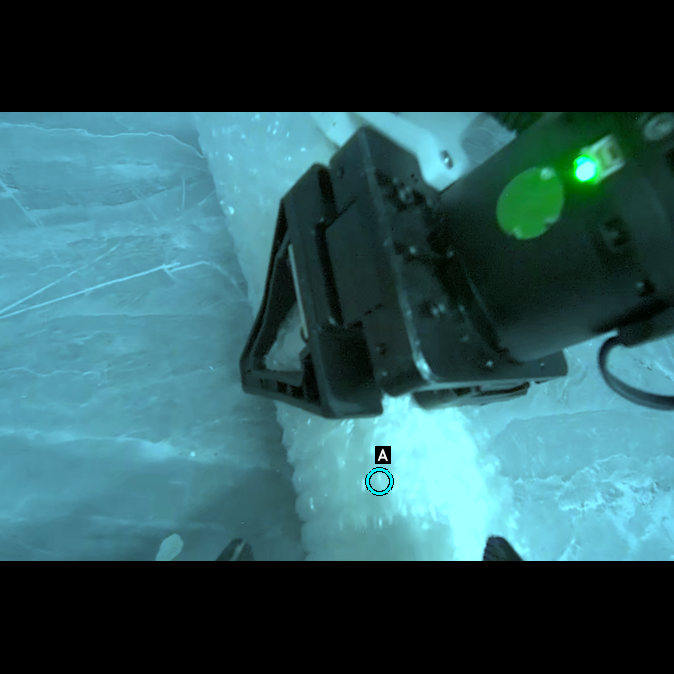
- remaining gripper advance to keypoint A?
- 3 centimeters
